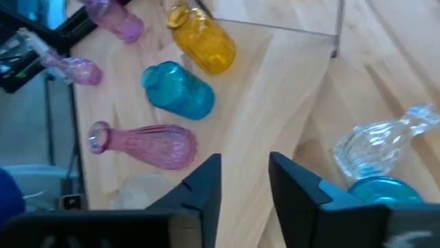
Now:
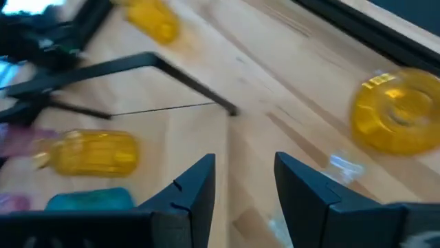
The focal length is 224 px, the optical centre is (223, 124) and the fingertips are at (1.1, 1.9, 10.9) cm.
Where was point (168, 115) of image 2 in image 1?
[272, 36]
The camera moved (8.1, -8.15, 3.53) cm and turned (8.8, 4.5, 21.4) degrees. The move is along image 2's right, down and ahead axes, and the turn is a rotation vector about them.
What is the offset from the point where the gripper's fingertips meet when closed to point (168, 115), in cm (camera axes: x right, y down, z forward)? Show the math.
In image 1: (272, 36)
Lens distortion: small
Corrected for the turn = (272, 36) rotated by (-8.8, -4.5, -21.4) degrees = (225, 66)
Shift in x = 225 - 168 = 57 px
Pixels from centre = 225 - 223 = 2 px
Depth = (focal length × move right - pixels from centre × move ahead) / shift = (224 × 8.1 - 2 × 3.53) / 57 = (1814.4 - 7.06) / 57 = 1807.34 / 57 = 31.7 cm
Right of the camera = (x - centre x) × depth / focal length = (168 - 223) × 31.7 / 224 = -7.8 cm
Down from the camera = (y - centre y) × depth / focal length = (115 - 124) × 31.7 / 224 = -1.3 cm
Offset = (right, down, depth) - fingertips = (-7.8, -1.3, 31.7) - (1.1, 1.9, 10.9) = (-8.9, -3.2, 20.8) cm
Between the fingers? no
